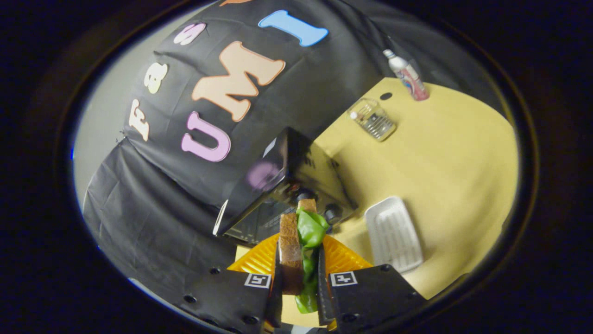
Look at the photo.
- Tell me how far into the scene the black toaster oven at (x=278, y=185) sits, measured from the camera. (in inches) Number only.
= 8.6
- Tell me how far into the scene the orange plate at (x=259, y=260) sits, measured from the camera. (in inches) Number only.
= 3.4
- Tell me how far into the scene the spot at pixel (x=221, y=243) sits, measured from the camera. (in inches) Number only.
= 31.7
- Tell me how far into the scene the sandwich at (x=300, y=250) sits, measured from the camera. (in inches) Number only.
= 3.8
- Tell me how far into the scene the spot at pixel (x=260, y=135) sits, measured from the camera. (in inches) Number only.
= 27.1
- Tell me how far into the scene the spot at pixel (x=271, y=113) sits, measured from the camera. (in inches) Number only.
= 24.3
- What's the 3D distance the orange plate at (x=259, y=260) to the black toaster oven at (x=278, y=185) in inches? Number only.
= 5.5
